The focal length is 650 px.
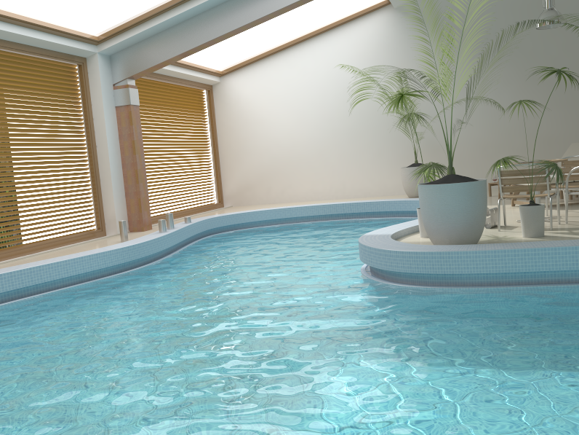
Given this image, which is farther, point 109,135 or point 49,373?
point 109,135

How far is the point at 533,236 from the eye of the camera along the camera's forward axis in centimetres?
661

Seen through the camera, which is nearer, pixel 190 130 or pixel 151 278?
pixel 151 278

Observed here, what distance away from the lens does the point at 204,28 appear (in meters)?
10.5

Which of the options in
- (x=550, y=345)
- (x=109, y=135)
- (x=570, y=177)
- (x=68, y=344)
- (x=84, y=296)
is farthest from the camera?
(x=109, y=135)

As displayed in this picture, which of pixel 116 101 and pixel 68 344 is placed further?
pixel 116 101

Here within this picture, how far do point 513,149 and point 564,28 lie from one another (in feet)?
8.60

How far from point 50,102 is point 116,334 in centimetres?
631

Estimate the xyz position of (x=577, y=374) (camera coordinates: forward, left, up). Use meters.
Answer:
(3.42, -1.51, -0.82)

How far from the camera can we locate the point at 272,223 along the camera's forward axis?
42.6ft

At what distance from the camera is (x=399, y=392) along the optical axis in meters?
3.37

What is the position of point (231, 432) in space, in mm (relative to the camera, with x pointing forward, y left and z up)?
(3028, 273, -1014)

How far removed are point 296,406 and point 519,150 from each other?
1203cm

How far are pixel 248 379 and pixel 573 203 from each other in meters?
7.45

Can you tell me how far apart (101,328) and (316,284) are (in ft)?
7.12

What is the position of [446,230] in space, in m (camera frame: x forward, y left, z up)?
(6.22, -1.50, -0.13)

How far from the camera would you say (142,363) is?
13.9 feet

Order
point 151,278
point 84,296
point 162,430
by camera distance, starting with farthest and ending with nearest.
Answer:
point 151,278
point 84,296
point 162,430

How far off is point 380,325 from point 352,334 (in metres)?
0.30

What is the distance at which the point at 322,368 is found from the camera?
12.7ft

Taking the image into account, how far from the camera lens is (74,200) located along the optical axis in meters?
10.6

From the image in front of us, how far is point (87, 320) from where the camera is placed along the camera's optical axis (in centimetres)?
567

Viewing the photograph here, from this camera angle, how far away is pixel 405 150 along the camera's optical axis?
1469cm
